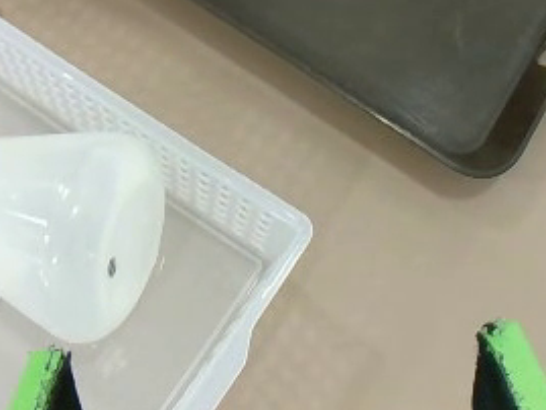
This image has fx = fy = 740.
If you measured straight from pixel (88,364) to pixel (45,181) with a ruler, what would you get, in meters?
Roughly 0.116 meters.
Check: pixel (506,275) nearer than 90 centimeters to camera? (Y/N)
Y.
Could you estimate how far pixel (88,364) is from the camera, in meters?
Roughly 0.387 meters.
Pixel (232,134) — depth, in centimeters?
Roughly 42.5 centimeters.
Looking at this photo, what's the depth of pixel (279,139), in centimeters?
Roughly 42.6 centimeters.
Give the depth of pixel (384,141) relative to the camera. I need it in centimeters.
Roughly 43.1 centimeters.
